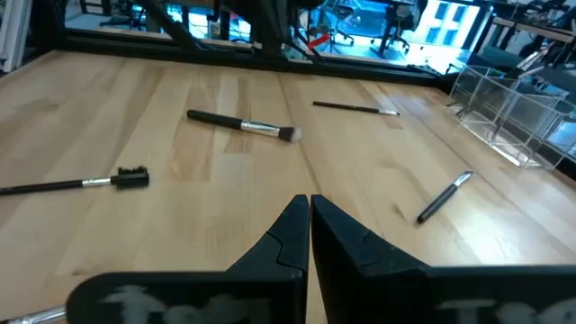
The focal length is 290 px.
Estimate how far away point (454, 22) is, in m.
4.351
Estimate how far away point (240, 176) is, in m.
0.278
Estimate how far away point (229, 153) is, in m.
0.307
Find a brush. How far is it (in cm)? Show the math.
Pixel: (289, 134)
Edges: (187, 116), (301, 136)
Size in pixels = √((301 − 187)² + (136 − 116)²) = 116 px
Physical size ≈ 13.8 cm
Distance = focal length × physical size ÷ size in pixels = 290 × 13.8 ÷ 116 = 34.5 cm
